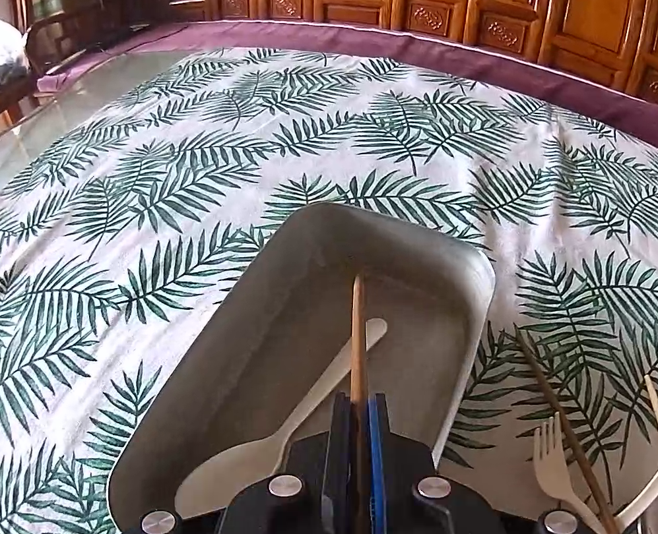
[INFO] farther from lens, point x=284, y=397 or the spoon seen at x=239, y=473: Point x=284, y=397.
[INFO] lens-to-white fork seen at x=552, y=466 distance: 17.3 cm.
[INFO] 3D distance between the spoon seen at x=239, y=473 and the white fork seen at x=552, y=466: 16.3 cm.
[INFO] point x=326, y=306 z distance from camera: 25.2 cm.
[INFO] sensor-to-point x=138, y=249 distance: 30.3 cm.
